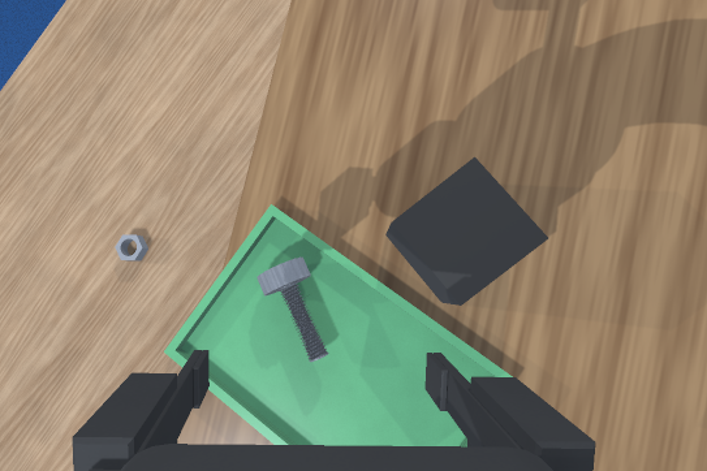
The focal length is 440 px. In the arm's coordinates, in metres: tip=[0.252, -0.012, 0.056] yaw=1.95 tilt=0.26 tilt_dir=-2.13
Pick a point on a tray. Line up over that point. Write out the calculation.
Tray: pixel (354, 333)
Where the gripper would land: (332, 341)
Gap right in the picture ≈ 0.013 m
Gap up in the picture ≈ 0.006 m
Picture right, in the arm's axes = (cos(yaw), sin(yaw)) = (cos(1.95), sin(1.95)) = (-0.370, 0.929)
Picture up, in the arm's axes = (-sin(yaw), cos(yaw)) = (-0.929, -0.370)
Move = gap right × picture right + gap up × picture up = 0.013 × (-0.370, 0.929) + 0.006 × (-0.929, -0.370) = (-0.010, 0.010) m
Target = tip + move = (0.252, -0.012) + (-0.010, 0.010) = (0.242, -0.002) m
Distance to move = √((-0.010)² + 0.010²) = 0.014 m
Lined up before the move (within 0.02 m)? 0.014 < 0.02, so yes
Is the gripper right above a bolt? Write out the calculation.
Bolt: pixel (287, 285)
Where the gripper would land: (332, 341)
Gap right in the picture ≈ -0.025 m
Gap up in the picture ≈ 0.032 m
Picture right, in the arm's axes = (cos(yaw), sin(yaw)) = (cos(1.95), sin(1.95)) = (-0.370, 0.929)
Picture up, in the arm's axes = (-sin(yaw), cos(yaw)) = (-0.929, -0.370)
Move = gap right × picture right + gap up × picture up = -0.025 × (-0.370, 0.929) + 0.032 × (-0.929, -0.370) = (-0.020, -0.035) m
Target = tip + move = (0.252, -0.012) + (-0.020, -0.035) = (0.232, -0.047) m
Distance to move = √((-0.020)² + (-0.035)²) = 0.040 m
Lined up (within 0.02 m)? 0.040 ≥ 0.02, so no
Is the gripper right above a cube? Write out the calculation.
Cube: pixel (464, 234)
Where the gripper would land: (332, 341)
Gap right in the picture ≈ 0.065 m
Gap up in the picture ≈ 0.057 m
Picture right, in the arm's axes = (cos(yaw), sin(yaw)) = (cos(1.95), sin(1.95)) = (-0.370, 0.929)
Picture up, in the arm's axes = (-sin(yaw), cos(yaw)) = (-0.929, -0.370)
Move = gap right × picture right + gap up × picture up = 0.065 × (-0.370, 0.929) + 0.057 × (-0.929, -0.370) = (-0.077, 0.039) m
Target = tip + move = (0.252, -0.012) + (-0.077, 0.039) = (0.175, 0.027) m
Distance to move = √((-0.077)² + 0.039²) = 0.086 m
Lined up (within 0.02 m)? 0.086 ≥ 0.02, so no
